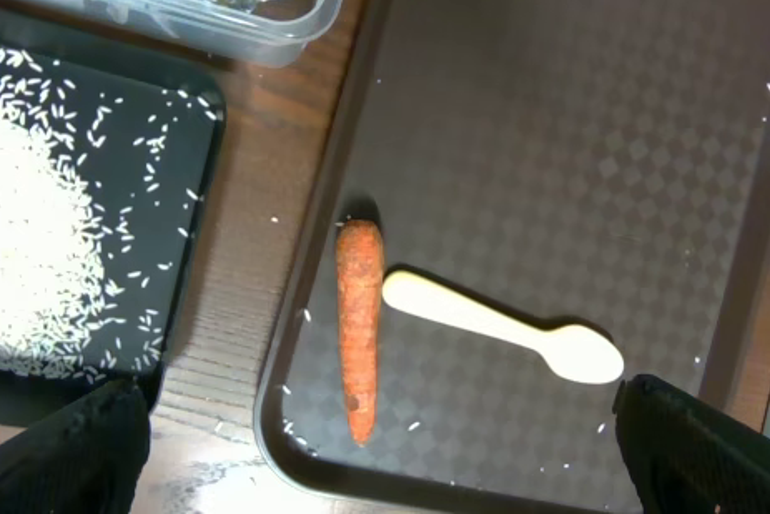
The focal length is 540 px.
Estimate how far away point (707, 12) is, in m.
0.357
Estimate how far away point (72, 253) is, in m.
0.286
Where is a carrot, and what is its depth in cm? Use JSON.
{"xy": [361, 261], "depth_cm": 29.0}
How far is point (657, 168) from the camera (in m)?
0.352
